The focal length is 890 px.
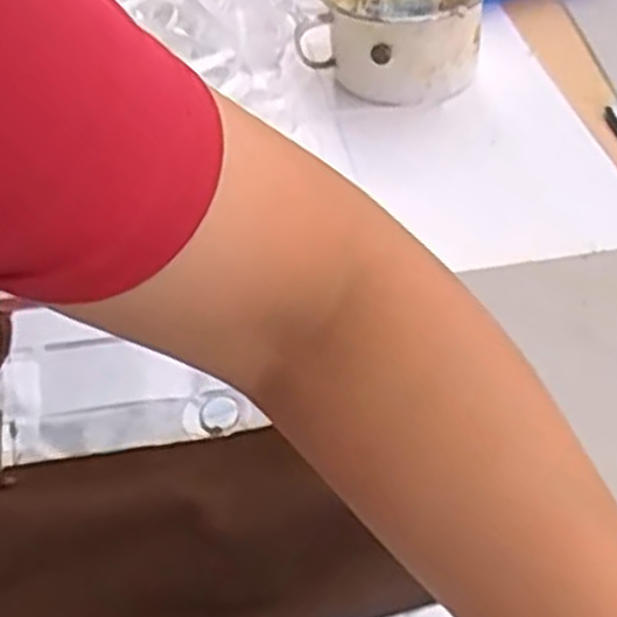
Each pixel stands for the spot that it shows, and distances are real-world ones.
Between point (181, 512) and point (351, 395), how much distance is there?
201 mm

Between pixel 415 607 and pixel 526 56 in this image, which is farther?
pixel 526 56

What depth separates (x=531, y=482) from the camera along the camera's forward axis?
0.828ft

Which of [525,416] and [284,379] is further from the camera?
[284,379]

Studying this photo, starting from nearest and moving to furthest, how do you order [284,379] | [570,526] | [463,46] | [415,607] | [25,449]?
[570,526], [284,379], [415,607], [25,449], [463,46]

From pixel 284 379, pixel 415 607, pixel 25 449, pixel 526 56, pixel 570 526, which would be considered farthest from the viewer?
pixel 526 56

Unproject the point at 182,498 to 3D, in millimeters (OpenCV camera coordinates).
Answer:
(-61, 93, 447)

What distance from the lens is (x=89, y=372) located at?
488 millimetres

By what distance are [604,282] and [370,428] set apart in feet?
1.290

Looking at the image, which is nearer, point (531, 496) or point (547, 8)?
point (531, 496)

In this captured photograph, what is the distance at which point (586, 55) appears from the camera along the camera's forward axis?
0.844 meters

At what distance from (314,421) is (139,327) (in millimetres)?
63

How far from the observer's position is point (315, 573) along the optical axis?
16.71 inches

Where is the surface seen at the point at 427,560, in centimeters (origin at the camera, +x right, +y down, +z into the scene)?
(3.7, 7.8, 28.2)

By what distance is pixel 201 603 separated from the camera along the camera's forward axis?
424 mm

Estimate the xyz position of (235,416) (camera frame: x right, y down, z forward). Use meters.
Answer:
(-0.039, 0.058, 0.489)

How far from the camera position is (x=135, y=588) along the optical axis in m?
0.427

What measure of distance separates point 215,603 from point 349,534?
69 mm

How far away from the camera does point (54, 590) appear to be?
0.428 m

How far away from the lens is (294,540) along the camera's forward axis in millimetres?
431

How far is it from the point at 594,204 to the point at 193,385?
0.372 meters

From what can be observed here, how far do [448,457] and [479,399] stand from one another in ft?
0.067

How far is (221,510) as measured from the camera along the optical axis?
1.446 feet
